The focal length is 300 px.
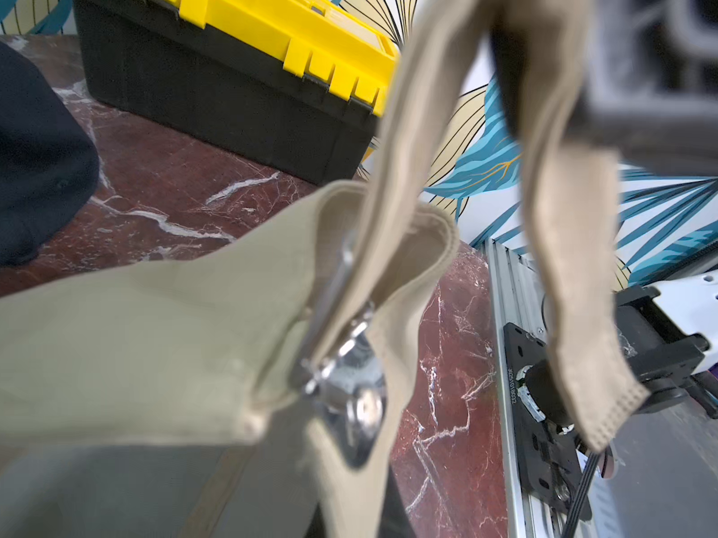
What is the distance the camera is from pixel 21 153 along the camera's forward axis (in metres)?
0.206

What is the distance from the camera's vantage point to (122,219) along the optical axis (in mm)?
276

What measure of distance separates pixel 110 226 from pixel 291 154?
223 mm

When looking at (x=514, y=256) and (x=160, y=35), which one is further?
(x=514, y=256)

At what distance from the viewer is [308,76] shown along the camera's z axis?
329 millimetres

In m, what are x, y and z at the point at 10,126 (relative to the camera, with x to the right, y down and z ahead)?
(-0.227, -0.087, 0.196)

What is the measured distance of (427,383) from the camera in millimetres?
308

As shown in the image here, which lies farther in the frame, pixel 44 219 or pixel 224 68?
pixel 224 68

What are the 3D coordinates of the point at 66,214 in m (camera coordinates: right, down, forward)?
(-0.205, -0.035, 0.211)

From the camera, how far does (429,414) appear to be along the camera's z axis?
0.286 m

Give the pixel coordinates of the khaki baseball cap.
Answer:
(115, 335)

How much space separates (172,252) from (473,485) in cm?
32.9

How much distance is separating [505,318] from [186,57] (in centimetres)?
50.5

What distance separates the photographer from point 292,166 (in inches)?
16.77

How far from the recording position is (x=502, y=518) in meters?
0.252

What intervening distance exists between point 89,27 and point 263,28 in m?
0.177

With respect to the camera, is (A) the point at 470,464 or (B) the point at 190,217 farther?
(B) the point at 190,217

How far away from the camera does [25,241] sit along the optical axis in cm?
18.9
